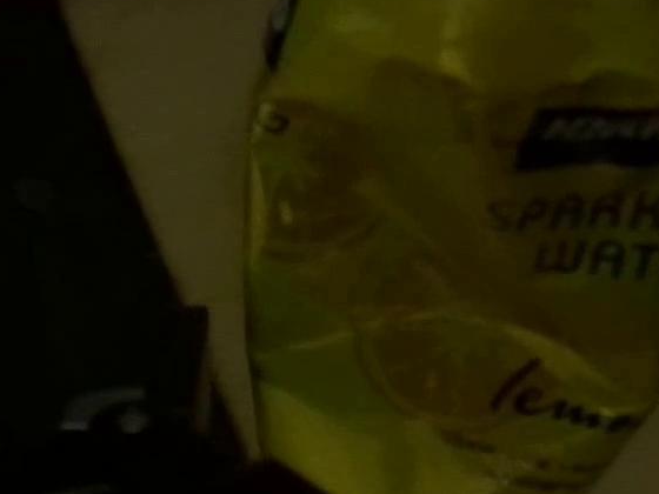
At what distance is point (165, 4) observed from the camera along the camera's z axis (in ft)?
0.515

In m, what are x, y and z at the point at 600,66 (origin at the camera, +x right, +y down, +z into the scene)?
(0.032, -0.021, 0.102)

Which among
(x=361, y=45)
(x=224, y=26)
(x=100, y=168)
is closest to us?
(x=361, y=45)

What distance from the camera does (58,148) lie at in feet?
0.579

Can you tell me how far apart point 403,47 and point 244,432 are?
0.468 ft

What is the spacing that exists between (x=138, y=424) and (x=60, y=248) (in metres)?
0.089

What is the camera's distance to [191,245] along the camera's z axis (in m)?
0.190

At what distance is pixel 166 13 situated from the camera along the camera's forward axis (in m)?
0.158

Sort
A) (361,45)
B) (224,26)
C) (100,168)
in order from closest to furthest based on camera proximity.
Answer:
(361,45) → (224,26) → (100,168)

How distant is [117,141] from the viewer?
17.5 cm

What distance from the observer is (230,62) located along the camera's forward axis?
0.163 m

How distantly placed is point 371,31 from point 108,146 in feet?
0.283

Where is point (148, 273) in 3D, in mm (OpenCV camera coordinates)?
(-41, 6, 195)

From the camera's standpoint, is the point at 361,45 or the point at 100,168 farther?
the point at 100,168

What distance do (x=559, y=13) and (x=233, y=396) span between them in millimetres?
142

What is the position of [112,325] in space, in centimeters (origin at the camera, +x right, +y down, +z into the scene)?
(-5.2, 1.9, 20.5)

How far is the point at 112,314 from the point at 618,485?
0.134 meters

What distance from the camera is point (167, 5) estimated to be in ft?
0.515

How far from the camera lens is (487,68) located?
103 millimetres

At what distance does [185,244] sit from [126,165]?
2.3 cm

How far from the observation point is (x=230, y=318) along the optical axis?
20.2cm
